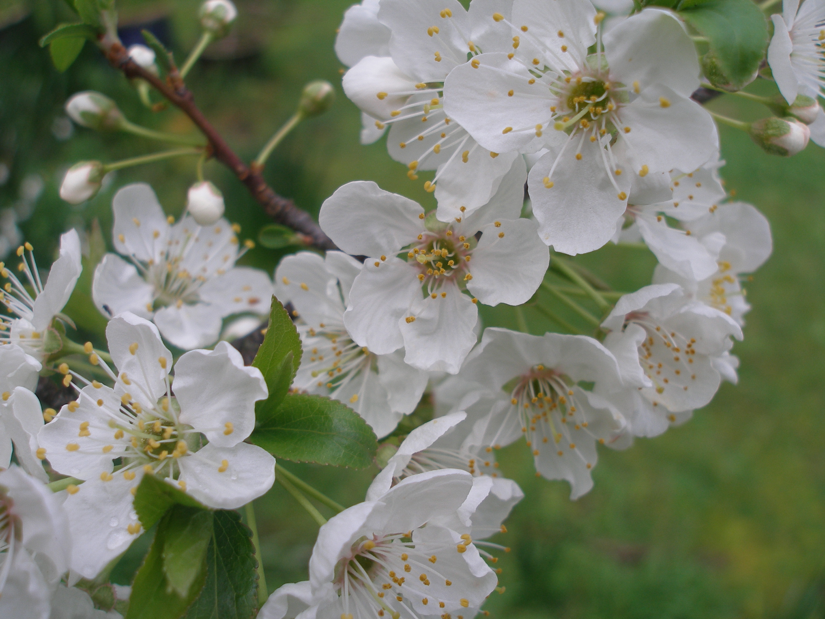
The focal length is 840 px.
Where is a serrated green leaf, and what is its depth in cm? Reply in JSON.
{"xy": [317, 433], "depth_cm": 9.0}
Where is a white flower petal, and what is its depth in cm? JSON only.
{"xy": [219, 393], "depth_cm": 8.8}
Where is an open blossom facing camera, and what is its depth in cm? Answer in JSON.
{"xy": [155, 436], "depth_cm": 9.2}
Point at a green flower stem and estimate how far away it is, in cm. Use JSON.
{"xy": [257, 553], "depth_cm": 9.1}
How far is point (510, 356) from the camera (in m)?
0.104
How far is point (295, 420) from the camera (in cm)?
9.1
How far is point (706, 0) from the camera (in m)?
0.085
